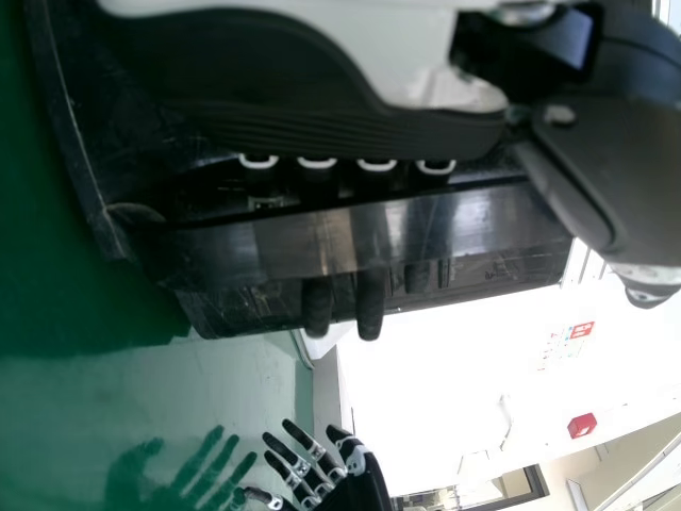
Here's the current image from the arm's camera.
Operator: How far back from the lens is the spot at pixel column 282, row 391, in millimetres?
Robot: approximately 470 mm
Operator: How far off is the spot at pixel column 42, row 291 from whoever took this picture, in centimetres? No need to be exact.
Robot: approximately 13 cm
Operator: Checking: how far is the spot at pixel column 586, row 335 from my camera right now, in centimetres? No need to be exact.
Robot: approximately 91 cm
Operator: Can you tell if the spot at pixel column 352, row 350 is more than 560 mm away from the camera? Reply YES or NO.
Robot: YES
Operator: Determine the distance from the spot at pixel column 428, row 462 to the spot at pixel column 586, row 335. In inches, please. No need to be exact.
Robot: approximately 22 in
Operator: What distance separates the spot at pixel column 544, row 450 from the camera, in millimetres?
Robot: approximately 1128 mm
